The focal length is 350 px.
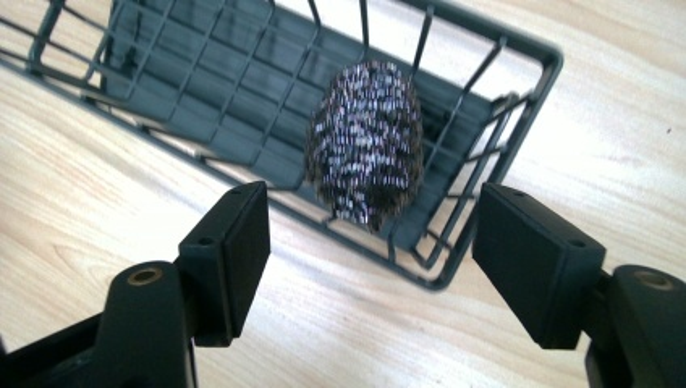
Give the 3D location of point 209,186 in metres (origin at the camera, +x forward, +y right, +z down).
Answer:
(0.236, -0.089, -0.005)

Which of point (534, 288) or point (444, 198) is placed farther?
point (444, 198)

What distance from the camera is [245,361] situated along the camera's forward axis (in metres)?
0.232

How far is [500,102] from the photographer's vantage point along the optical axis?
7.80 inches

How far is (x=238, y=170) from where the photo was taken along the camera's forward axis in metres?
0.232

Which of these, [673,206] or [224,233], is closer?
[224,233]

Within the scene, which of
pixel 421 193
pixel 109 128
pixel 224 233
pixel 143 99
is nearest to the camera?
pixel 224 233

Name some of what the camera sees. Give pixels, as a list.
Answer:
- scourer (366, 141)

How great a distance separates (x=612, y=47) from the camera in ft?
0.690

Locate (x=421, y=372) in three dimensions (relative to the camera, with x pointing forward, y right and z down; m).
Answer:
(0.219, 0.050, 0.112)

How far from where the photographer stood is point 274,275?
0.231m

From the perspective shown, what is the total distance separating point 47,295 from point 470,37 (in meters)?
0.338

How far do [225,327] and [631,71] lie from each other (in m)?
0.260

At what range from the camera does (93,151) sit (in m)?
0.246

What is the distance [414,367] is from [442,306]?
0.043 metres

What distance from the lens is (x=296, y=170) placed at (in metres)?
0.211

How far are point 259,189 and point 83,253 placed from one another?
223 mm

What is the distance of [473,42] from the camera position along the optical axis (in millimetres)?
217
